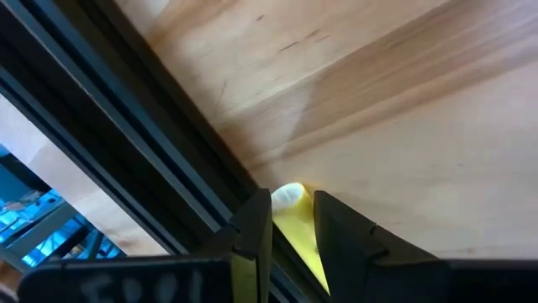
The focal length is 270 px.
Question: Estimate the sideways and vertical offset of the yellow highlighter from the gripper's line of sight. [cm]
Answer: Translate 0.2 centimetres left and 0.3 centimetres down.

